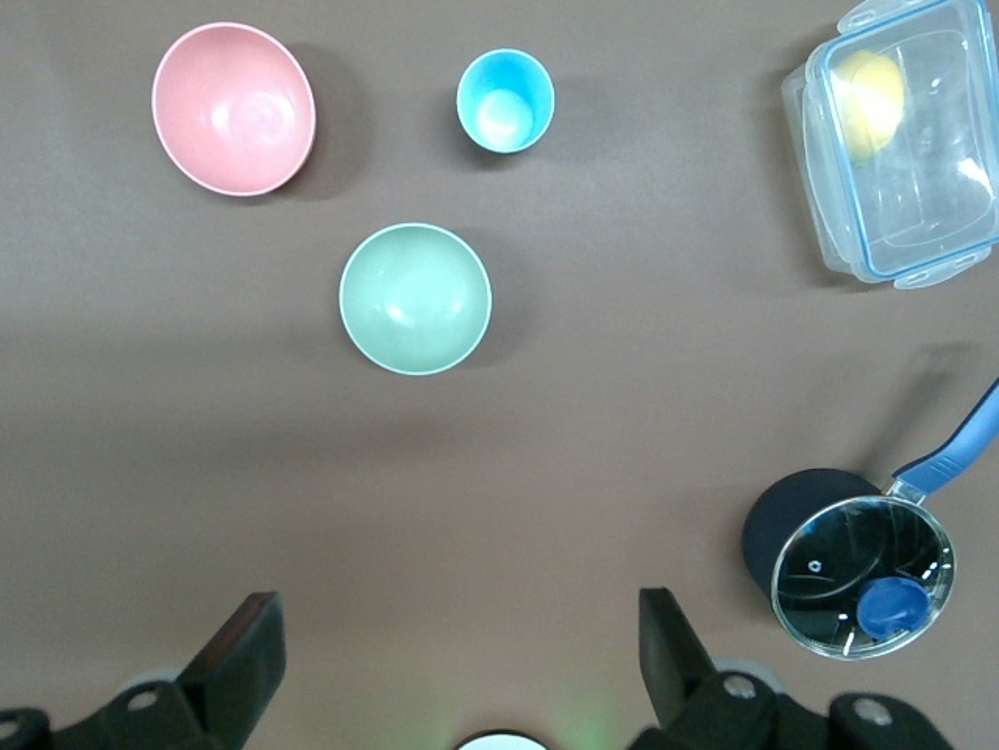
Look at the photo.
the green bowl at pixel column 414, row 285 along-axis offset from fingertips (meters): 0.43
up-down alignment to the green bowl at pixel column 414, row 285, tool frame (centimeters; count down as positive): -10
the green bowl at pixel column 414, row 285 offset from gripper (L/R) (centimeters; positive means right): -7
